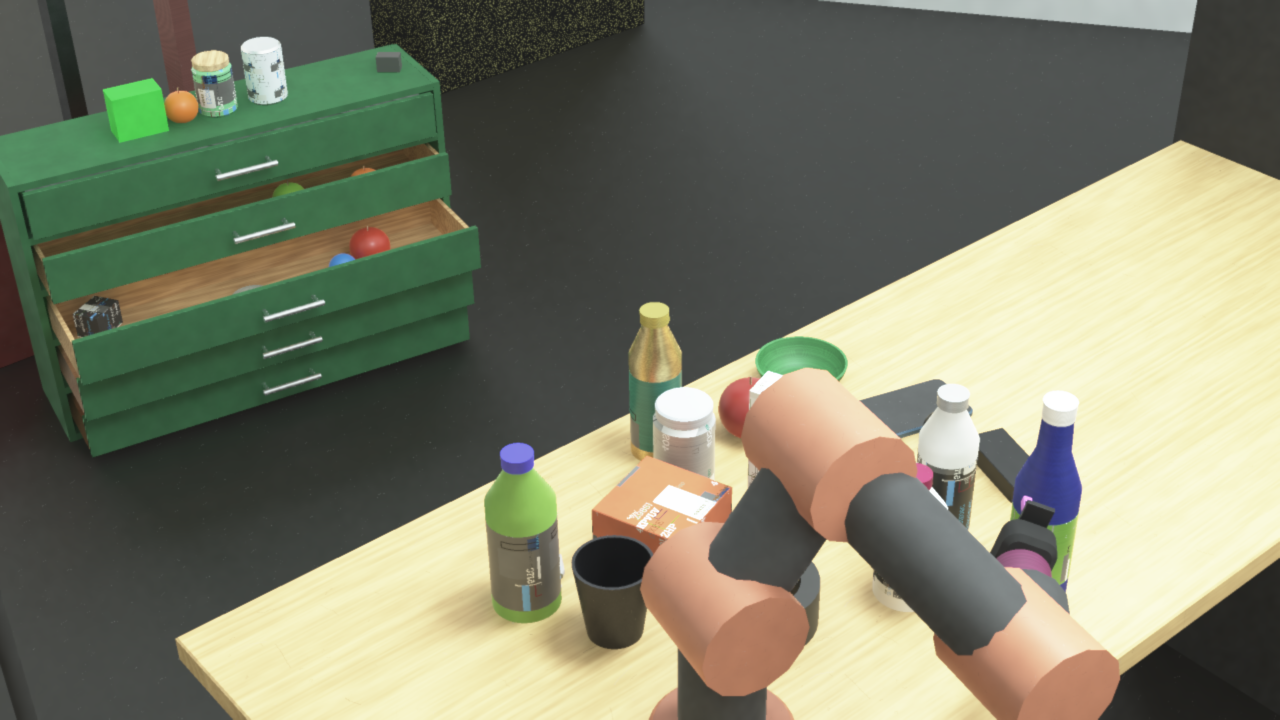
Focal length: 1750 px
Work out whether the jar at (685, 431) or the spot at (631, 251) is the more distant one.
spot at (631, 251)
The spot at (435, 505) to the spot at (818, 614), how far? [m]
1.64
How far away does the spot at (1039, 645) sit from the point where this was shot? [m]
1.29
